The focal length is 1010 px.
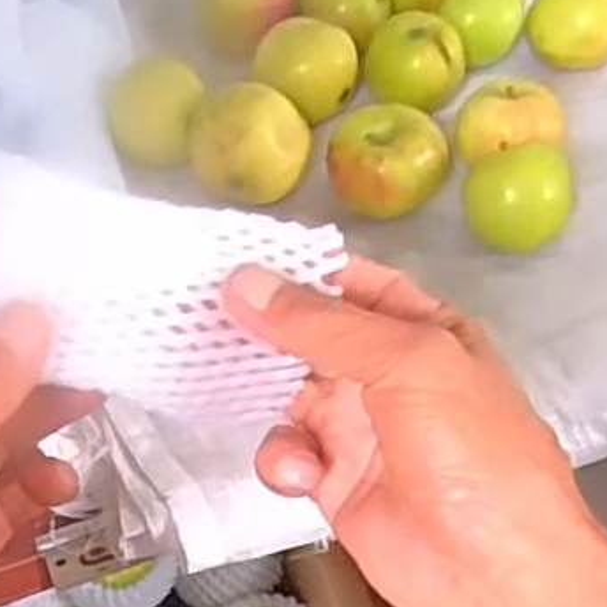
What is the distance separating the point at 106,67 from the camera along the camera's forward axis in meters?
0.64

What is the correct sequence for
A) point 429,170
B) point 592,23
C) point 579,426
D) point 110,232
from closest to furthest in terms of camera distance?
point 110,232
point 579,426
point 429,170
point 592,23

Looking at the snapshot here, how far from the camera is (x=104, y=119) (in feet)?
2.00

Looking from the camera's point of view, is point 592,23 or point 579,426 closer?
point 579,426

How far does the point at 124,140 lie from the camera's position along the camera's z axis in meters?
0.61

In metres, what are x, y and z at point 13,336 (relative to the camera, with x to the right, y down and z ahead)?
(-0.087, 0.009, 0.297)

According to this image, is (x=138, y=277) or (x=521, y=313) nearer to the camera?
(x=138, y=277)

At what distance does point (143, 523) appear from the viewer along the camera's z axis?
446 millimetres

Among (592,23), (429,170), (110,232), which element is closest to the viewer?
(110,232)

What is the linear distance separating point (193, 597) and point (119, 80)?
33.6 centimetres

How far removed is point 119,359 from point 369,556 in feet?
0.34

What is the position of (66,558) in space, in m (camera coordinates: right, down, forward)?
(-0.115, 0.123, 0.471)

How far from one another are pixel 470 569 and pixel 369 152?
34.2 cm

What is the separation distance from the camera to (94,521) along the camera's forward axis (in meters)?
0.46

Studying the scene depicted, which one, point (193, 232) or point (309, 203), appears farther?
point (309, 203)

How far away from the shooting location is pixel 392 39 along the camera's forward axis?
26.30 inches

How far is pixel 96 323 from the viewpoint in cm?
32.3

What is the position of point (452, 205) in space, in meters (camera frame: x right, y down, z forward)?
(0.087, -0.056, 0.638)

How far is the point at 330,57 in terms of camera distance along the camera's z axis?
65.1 cm

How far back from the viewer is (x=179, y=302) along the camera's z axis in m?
0.33

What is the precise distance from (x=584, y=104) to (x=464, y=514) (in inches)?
18.85

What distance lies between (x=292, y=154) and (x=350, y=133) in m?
0.04

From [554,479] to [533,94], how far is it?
0.38 metres
